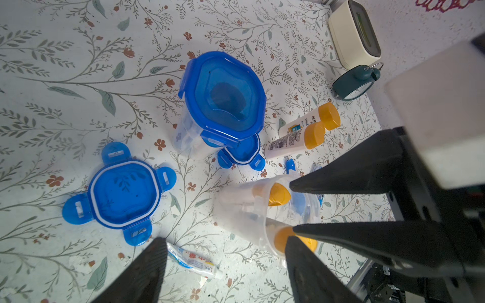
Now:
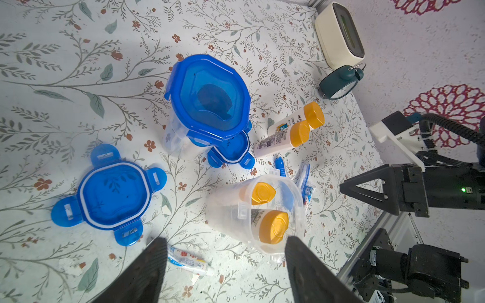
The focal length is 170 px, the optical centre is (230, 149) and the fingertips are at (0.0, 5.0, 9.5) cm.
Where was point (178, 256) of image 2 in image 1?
[186, 257]
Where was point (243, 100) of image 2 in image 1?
[258, 100]
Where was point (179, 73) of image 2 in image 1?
[194, 70]
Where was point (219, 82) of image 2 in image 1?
[234, 80]
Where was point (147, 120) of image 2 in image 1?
[158, 118]
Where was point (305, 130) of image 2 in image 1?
[320, 131]
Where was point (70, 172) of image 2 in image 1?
[81, 169]
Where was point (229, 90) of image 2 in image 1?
[243, 88]
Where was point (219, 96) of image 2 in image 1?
[233, 95]
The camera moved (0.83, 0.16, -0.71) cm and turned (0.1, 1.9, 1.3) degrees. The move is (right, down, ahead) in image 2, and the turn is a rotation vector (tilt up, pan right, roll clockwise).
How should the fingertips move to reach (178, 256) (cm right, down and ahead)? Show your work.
Match in image 1: (186, 257)
Lens distortion: small
With the camera's turn undone = (186, 257) rotated by (-0.1, -1.9, -1.3) degrees = (182, 259)
Shift in x = 182 - 178 = 4 px, too small to triangulate
Depth by eye ≈ 23.8 cm
Right of the camera ≈ -7.3 cm
Down from the camera ≈ 13.9 cm
From the fingertips = (right, down, depth) - fingertips = (-7.3, 13.9, 23.8) - (0.0, 5.0, 9.5) = (-7.3, 8.9, 14.3) cm
Between the fingers? no
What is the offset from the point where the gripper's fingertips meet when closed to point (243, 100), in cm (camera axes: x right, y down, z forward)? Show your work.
Match in image 1: (258, 100)
Lens distortion: small
With the camera's turn undone = (258, 100) rotated by (-0.1, -1.9, -1.3) degrees = (251, 100)
Shift in x = 251 - 243 = 8 px, too small to triangulate
Depth by eye ≈ 18.7 cm
Right of the camera ≈ 1.3 cm
Down from the camera ≈ -5.1 cm
From the fingertips = (right, down, depth) - fingertips = (1.3, -5.1, 18.7) - (0.0, 5.0, 9.5) = (1.3, -10.1, 9.2) cm
Between the fingers? no
